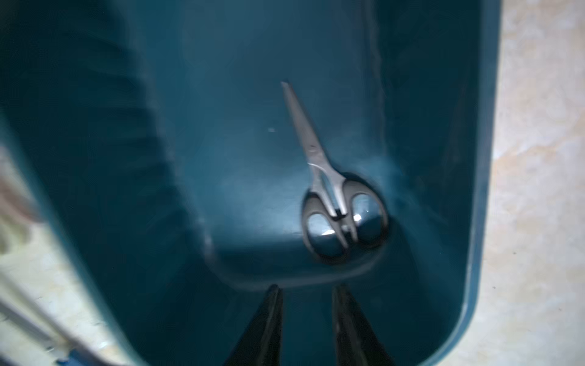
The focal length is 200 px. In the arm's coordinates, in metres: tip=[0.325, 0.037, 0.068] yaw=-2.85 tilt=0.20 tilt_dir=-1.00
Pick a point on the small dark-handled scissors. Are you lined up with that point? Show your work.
Small dark-handled scissors: at (317, 203)
Spot straight below the gripper: (302, 232)
Error right in the picture ≈ 0.011 m
Error up in the picture ≈ 0.022 m
Picture right, in the arm's axes = (cos(yaw), sin(yaw)) = (cos(-2.85), sin(-2.85)) = (-0.958, -0.287)
Picture up, in the arm's axes = (-sin(yaw), cos(yaw)) = (0.287, -0.958)
Move = error right × picture right + error up × picture up = 0.011 × (-0.958, -0.287) + 0.022 × (0.287, -0.958) = (-0.004, -0.024) m
New position = tip + move = (0.325, 0.037) + (-0.004, -0.024) = (0.321, 0.013) m
Distance to move = √((-0.004)² + (-0.024)²) = 0.024 m
Lined up (within 0.02 m)? 0.024 ≥ 0.02, so no
